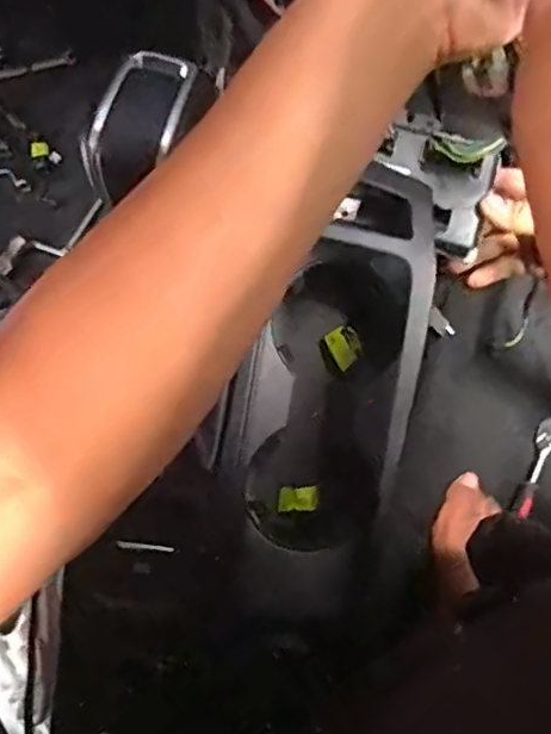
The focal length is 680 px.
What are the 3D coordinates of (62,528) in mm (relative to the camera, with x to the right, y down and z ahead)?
(-83, 64, 263)

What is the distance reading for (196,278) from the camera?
0.898ft

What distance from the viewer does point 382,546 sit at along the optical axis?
0.454 m

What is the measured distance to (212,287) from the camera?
0.275 metres

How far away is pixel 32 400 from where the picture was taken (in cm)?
25.6

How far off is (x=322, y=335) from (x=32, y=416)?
29.0 cm

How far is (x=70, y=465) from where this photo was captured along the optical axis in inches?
10.24

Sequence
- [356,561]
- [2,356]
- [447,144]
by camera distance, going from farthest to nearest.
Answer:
[447,144] > [356,561] > [2,356]

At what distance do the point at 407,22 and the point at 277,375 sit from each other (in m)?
0.228

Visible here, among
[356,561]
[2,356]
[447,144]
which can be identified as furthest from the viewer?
[447,144]

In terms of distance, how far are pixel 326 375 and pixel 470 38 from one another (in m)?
0.263

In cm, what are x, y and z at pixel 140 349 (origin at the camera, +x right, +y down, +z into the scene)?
(-5.3, -0.6, 26.9)

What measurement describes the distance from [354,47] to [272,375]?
0.723 ft

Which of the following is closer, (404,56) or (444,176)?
(404,56)

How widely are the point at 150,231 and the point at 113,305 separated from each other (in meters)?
0.032

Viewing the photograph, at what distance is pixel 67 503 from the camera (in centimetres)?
26.2

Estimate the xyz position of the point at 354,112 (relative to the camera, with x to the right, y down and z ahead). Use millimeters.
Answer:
(32, -100, 280)

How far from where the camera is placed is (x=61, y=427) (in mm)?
259

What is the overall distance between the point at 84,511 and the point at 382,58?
8.40 inches

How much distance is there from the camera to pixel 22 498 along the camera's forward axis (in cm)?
24.9

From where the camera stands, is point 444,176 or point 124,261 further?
point 444,176

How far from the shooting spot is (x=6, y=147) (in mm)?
940

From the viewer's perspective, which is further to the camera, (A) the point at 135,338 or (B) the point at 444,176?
(B) the point at 444,176
